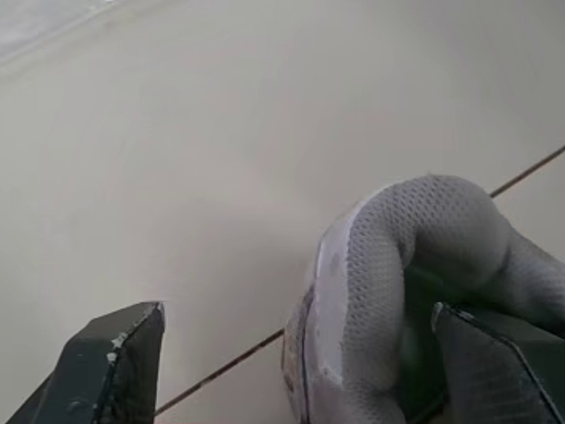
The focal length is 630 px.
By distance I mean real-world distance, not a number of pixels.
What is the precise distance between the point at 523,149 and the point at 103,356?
0.430ft

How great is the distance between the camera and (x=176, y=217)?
0.172m

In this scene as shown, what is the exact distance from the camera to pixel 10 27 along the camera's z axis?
204 millimetres

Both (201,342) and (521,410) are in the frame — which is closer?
(521,410)

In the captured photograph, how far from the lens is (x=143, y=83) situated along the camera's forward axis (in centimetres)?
19.0

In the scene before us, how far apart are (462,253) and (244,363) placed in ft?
0.229

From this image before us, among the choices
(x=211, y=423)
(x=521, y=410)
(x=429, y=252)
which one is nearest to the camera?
(x=521, y=410)

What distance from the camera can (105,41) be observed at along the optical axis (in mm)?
197

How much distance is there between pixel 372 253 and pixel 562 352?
3.1cm

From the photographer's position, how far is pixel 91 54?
0.196 meters

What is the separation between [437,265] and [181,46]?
115 mm

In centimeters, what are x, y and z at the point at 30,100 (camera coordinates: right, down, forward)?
(-7.8, -3.5, 19.3)

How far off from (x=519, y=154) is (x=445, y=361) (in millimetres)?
81

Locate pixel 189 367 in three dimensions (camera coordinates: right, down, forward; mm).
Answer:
(-24, 40, 156)

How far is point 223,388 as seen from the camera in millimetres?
153

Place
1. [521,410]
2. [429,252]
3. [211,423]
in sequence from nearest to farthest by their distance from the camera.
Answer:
[521,410] → [429,252] → [211,423]

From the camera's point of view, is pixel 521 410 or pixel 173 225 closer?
pixel 521 410

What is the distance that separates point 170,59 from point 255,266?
0.072 meters

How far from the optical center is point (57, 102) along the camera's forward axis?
19.1 centimetres

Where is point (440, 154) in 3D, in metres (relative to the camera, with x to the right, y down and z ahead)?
(0.041, -0.015, 0.169)

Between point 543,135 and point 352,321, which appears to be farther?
point 543,135

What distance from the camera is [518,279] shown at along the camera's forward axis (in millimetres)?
111

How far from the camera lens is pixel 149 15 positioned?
0.650ft
